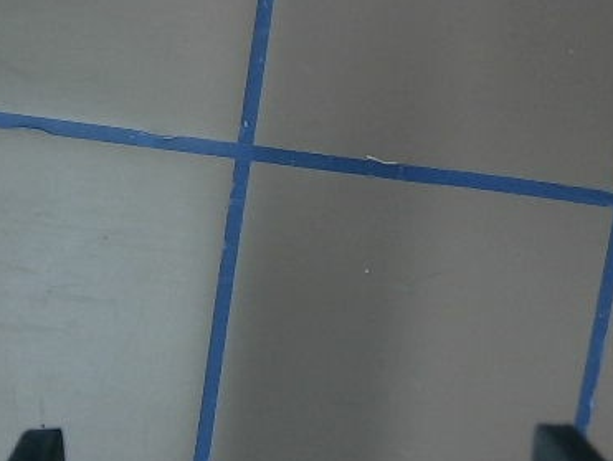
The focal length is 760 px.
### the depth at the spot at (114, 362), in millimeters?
488 mm

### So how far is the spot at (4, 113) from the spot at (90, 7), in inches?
3.3 in

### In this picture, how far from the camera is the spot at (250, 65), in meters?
0.464 m

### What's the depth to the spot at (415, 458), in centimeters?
51.9 cm

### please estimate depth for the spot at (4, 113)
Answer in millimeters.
453 mm

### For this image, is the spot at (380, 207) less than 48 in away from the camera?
yes

